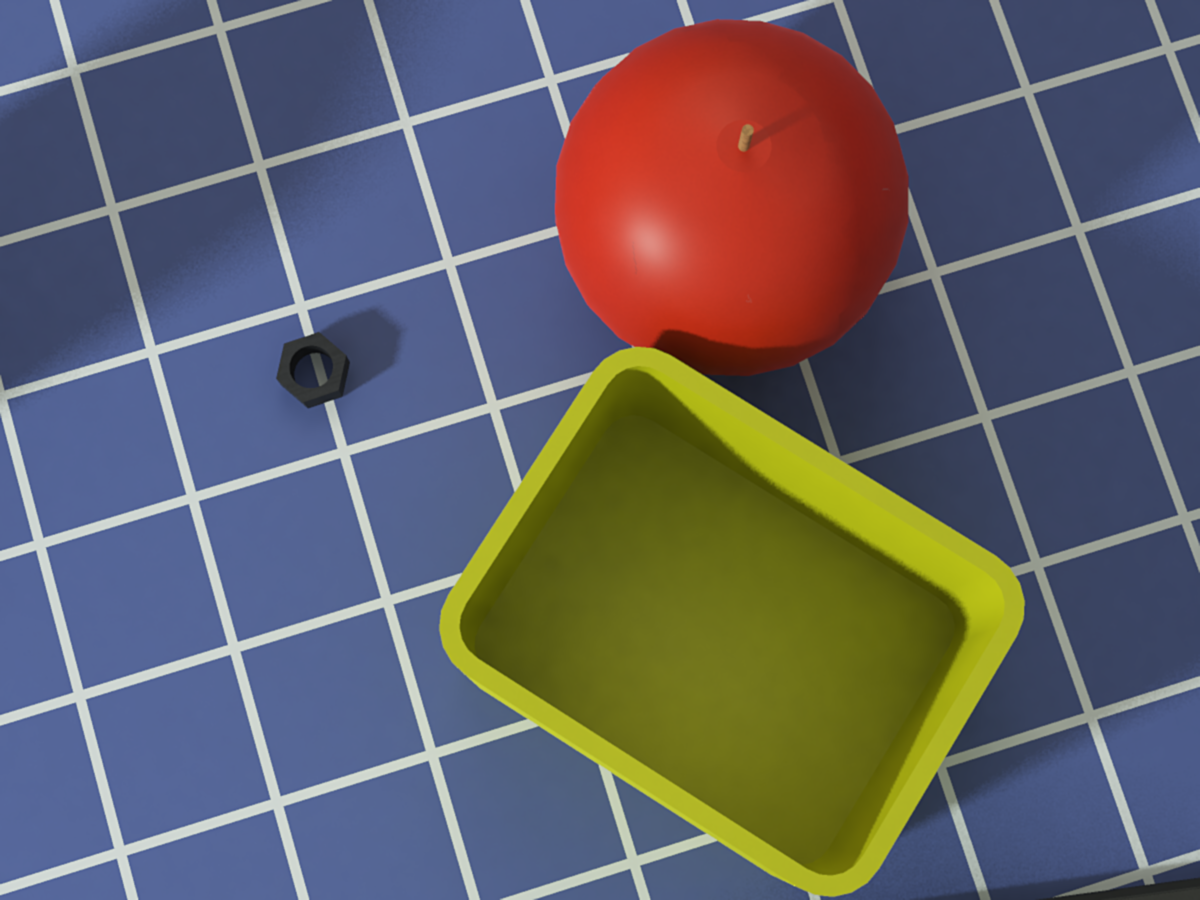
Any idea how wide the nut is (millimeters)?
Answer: ~20 millimetres
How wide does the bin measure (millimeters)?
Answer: ~110 millimetres
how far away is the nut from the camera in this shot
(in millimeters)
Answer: ~480 millimetres
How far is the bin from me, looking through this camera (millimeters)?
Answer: ~471 millimetres
